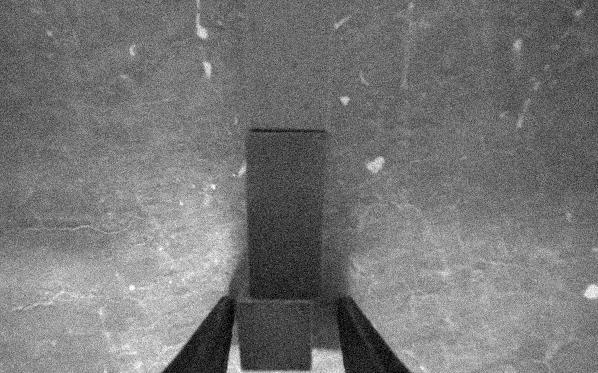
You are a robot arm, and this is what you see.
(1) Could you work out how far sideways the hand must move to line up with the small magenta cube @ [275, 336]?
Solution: 0.006 m to the left
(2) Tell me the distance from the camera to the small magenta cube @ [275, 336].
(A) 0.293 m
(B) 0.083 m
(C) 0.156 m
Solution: B
